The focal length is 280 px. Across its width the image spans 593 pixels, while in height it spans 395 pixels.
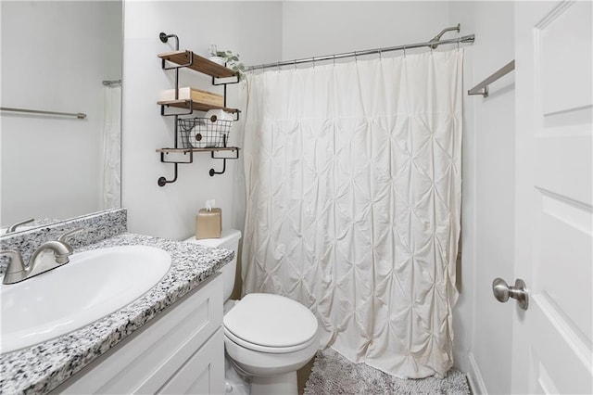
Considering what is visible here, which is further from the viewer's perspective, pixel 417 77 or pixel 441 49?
pixel 441 49

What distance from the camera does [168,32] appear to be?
1356 millimetres

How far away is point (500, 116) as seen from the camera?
116cm

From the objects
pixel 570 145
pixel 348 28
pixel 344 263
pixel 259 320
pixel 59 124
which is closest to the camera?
pixel 570 145

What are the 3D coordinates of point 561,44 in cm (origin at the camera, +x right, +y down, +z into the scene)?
(49, -28, 51)

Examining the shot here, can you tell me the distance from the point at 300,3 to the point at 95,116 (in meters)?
1.97

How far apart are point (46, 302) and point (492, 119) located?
1724 mm

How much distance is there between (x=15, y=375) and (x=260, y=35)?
7.33 feet

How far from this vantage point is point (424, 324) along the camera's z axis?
5.09 feet

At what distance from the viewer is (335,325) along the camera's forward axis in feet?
5.77

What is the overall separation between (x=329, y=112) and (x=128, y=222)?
1.20 m

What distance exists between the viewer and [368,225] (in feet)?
5.30

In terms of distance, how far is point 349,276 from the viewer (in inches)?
66.2

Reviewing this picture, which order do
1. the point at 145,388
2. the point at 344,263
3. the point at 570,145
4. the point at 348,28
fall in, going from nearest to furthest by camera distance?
the point at 570,145
the point at 145,388
the point at 344,263
the point at 348,28

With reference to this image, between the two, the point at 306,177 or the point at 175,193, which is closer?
the point at 175,193

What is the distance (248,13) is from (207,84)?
73 cm

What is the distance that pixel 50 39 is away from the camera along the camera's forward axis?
36.2 inches

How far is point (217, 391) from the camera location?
0.95 meters

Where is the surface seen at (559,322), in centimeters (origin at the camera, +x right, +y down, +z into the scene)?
(49, 23, 52)

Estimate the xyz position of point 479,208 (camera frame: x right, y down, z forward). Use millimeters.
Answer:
(919, 53, 1408)

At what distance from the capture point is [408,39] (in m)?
2.05

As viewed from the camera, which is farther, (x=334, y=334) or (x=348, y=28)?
(x=348, y=28)

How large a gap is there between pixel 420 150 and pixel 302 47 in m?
1.44
